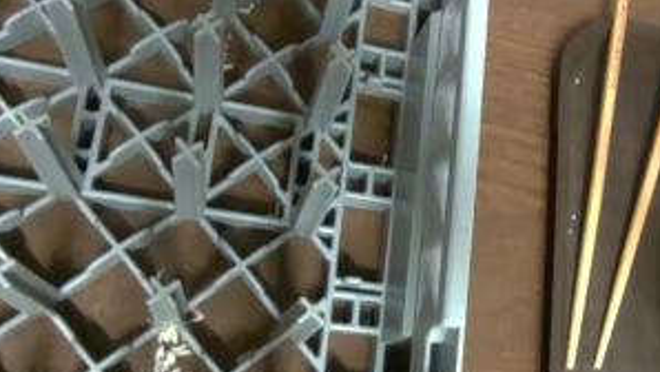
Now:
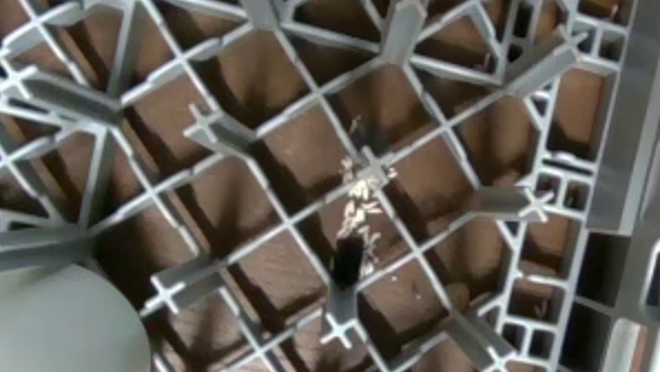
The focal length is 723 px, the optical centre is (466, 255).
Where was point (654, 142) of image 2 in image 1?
[419, 254]
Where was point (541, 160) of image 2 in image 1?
[333, 287]
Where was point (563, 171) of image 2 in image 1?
[355, 294]
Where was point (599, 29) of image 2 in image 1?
[370, 173]
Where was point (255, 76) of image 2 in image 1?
[60, 243]
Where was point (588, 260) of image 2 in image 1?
[387, 369]
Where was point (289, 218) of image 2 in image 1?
[95, 364]
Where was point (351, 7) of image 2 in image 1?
[147, 174]
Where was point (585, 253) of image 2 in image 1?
[384, 364]
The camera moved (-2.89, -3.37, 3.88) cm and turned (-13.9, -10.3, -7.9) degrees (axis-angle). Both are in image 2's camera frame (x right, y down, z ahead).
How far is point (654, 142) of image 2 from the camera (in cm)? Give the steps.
Same point in image 1: (419, 254)
Lens distortion: small
Without the rotation = (419, 254) rotated by (13.9, 10.3, 7.9) degrees = (563, 77)
Shift in x = 563 − 654 = -91 px
Pixels from centre = 563 − 466 = 97 px
Depth = (focal length × move right − pixels from centre × move ahead) / shift = (723 × (-2.89) − 97 × 3.88) / (-91) = (-2089.47 − 376.36) / (-91) = -2465.83 / (-91) = 27.1 cm
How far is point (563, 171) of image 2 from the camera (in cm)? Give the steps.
Same point in image 1: (355, 294)
Lens distortion: small
Without the rotation = (355, 294) rotated by (13.9, 10.3, 7.9) degrees = (493, 111)
Shift in x = 493 − 563 = -70 px
Pixels from centre = 493 − 466 = 27 px
Depth = (focal length × move right − pixels from centre × move ahead) / shift = (723 × (-2.89) − 27 × 3.88) / (-70) = (-2089.47 − 104.76) / (-70) = -2194.23 / (-70) = 31.3 cm
